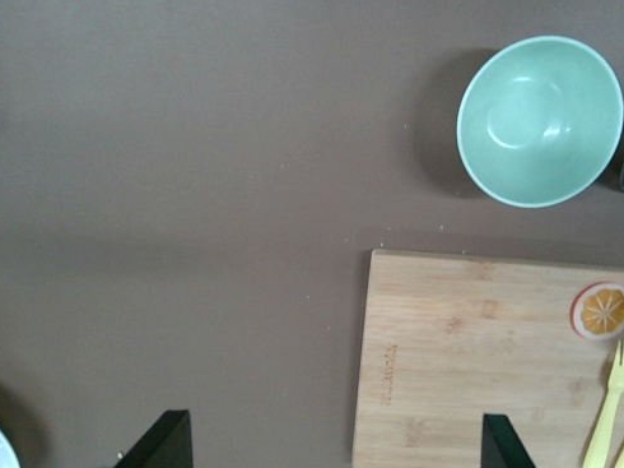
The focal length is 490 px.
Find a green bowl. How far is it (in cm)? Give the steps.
Location: (541, 109)
Edge pixels: (540, 37), (540, 205)
Apparent size = 205 - 37 = 168 px
Real size ≈ 11.9 cm
Depth = focal length * real size / apparent size = 490 * 11.9 / 168 = 34.7 cm
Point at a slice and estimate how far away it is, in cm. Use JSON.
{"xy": [604, 307], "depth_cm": 44.0}
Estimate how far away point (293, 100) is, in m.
0.391
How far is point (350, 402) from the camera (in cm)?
48.9
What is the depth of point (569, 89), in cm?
36.7
